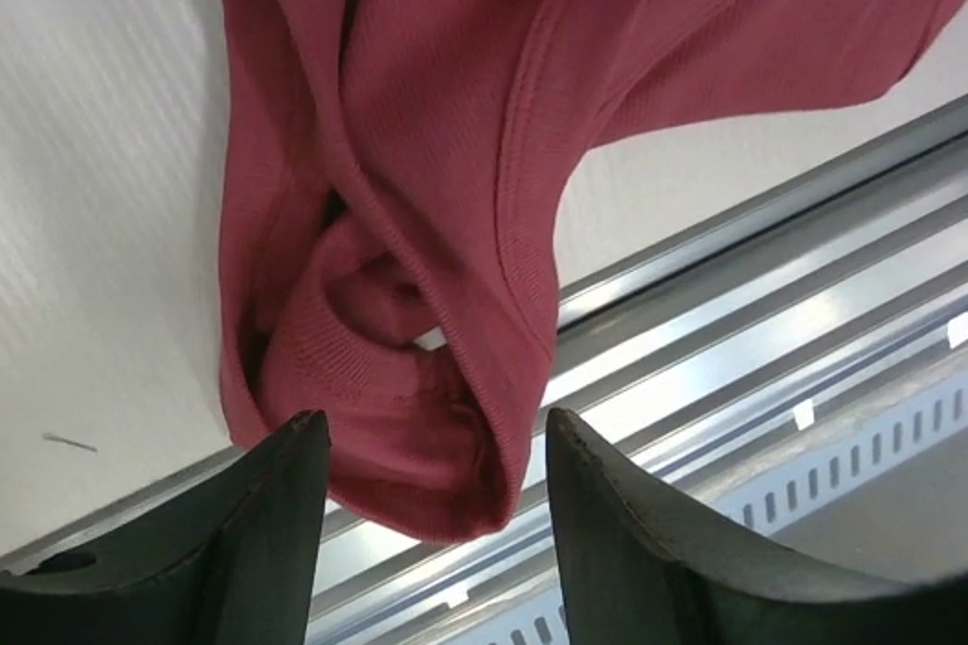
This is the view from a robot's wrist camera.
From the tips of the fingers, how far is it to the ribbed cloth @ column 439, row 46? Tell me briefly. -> Around 8.1cm to the ribbed cloth.
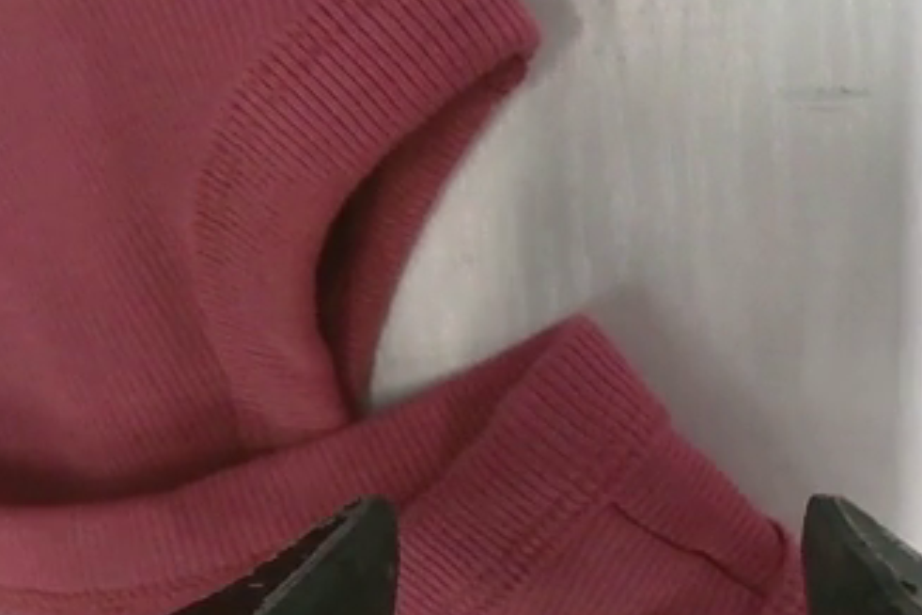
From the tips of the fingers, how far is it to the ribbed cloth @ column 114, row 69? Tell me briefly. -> Around 8.7cm to the ribbed cloth.
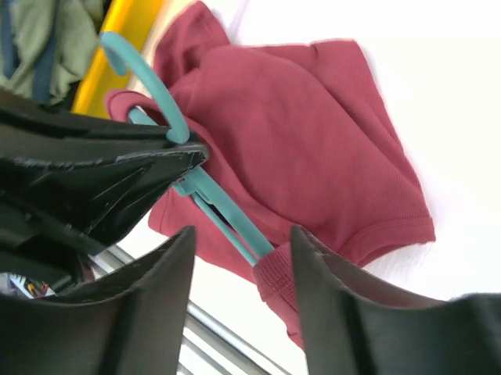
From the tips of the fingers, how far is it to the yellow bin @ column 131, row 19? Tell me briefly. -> Around 32.6cm to the yellow bin.
